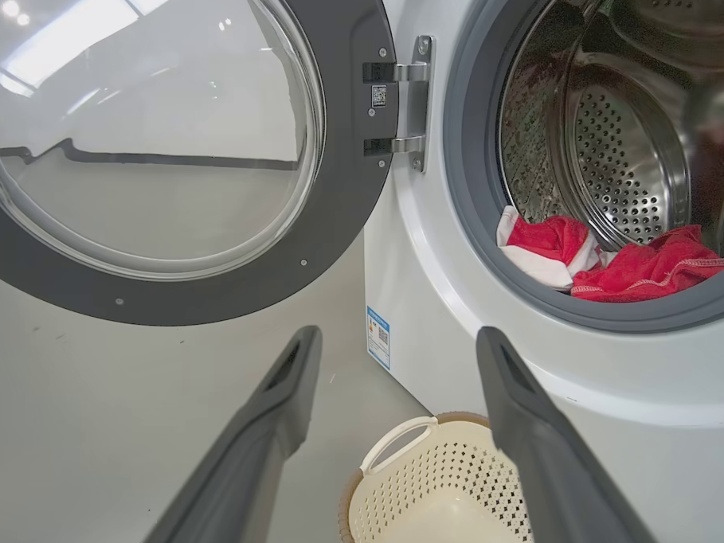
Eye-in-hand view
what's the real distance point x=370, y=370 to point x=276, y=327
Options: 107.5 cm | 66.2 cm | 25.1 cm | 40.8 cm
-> 25.1 cm
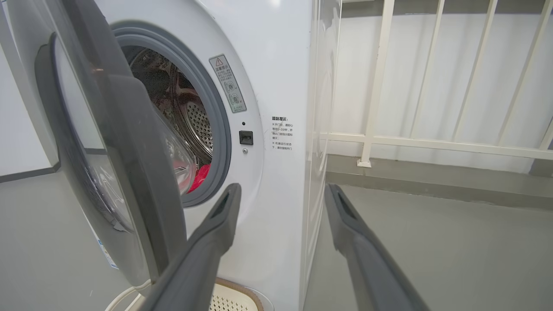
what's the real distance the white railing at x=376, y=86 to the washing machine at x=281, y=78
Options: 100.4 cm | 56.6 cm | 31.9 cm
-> 100.4 cm
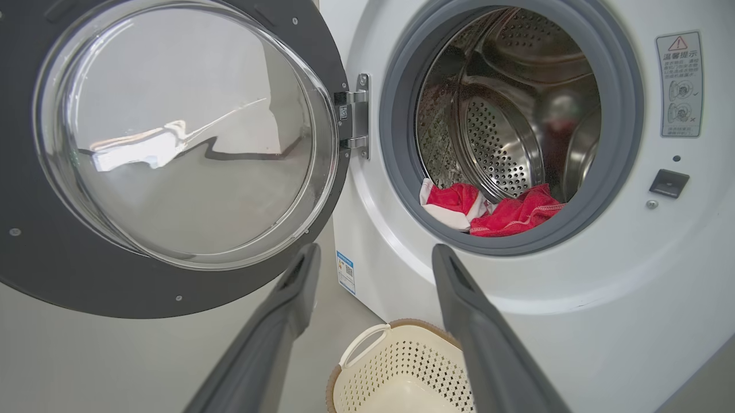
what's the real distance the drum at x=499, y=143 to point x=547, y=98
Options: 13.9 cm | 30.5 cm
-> 13.9 cm
